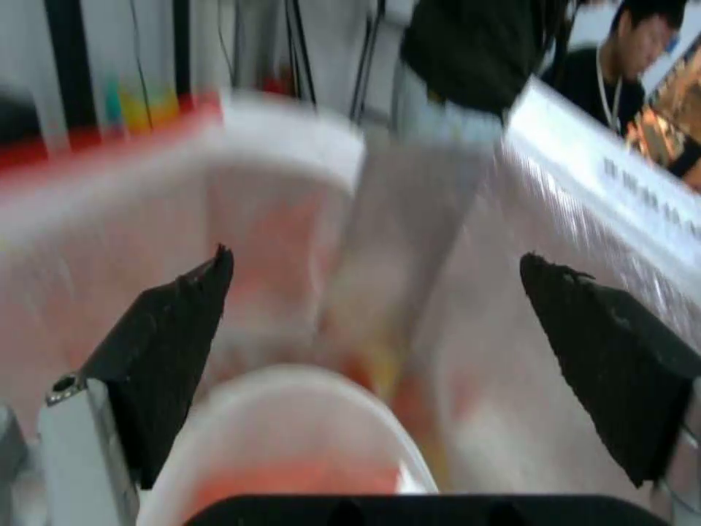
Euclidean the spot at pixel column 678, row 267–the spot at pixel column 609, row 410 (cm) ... 16.7
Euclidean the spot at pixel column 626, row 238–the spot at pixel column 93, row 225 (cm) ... 29.4
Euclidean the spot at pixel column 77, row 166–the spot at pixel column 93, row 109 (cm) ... 75.7
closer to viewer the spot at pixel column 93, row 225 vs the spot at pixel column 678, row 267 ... spot at pixel column 93, row 225
